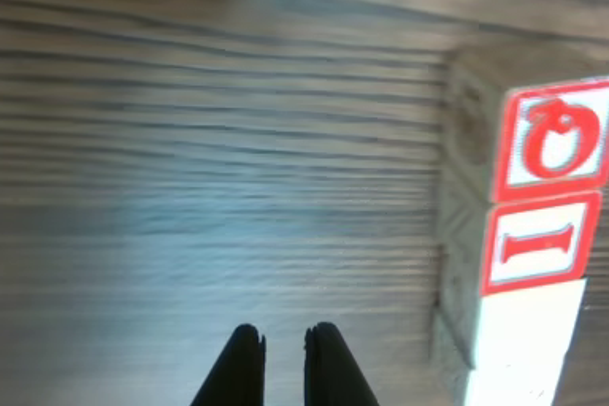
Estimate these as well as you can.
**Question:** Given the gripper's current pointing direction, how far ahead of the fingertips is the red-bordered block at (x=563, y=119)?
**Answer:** In the pointing direction, the distance still to close between the jaws and the red-bordered block at (x=563, y=119) is 3.9cm.

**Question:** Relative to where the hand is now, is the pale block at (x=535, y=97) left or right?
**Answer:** In the photo, the pale block at (x=535, y=97) is found to the right of the gripper.

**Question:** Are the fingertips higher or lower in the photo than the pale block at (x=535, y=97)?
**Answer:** The fingertips are lower in the photo.

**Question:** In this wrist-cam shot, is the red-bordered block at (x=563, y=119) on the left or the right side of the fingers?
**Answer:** For alignment with the red-bordered block at (x=563, y=119), the direction of travel is right.

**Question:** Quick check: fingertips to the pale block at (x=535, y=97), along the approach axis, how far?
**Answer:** Moving straight along its axis, the tool tip reaches the level of the pale block at (x=535, y=97) after 3.8cm.

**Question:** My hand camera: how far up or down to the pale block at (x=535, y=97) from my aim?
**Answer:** The gripper-frame vertical offset from the gripper line to the pale block at (x=535, y=97) comes out to 3.7cm up.

